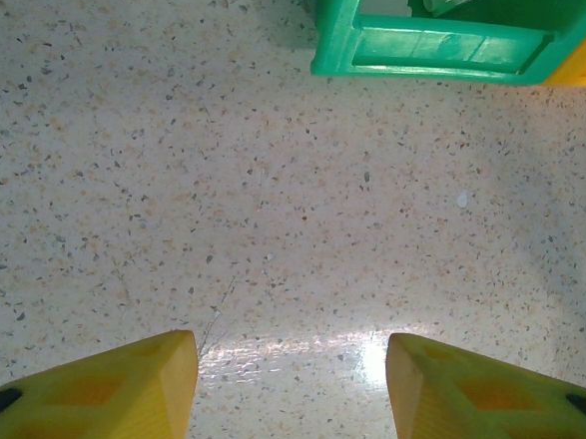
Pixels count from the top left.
Compute the depth of point (x=496, y=131) in camera coordinates. Report lengths in centimeters. Round it. Spell it out.

Twenty-three centimetres.

Compute the depth of point (x=576, y=150) in camera coordinates. Report lengths in centimeters. Round it. Spell it out.

Twenty-five centimetres.

Compute the depth of point (x=321, y=223) in camera coordinates. Report lengths in centimeters. Round it. Spell it out.

Twenty-one centimetres.

Compute the depth of point (x=85, y=383) in camera coordinates. Report lengths in centimeters. Round it. Spell it out.

Seven centimetres.

Compute the depth of point (x=167, y=263) in camera coordinates. Report lengths in centimeters. Round it. Spell it out.

Nineteen centimetres.

Compute the depth of point (x=25, y=245) in camera coordinates. Report lengths in centimeters. Round it. Spell it out.

Eighteen centimetres.

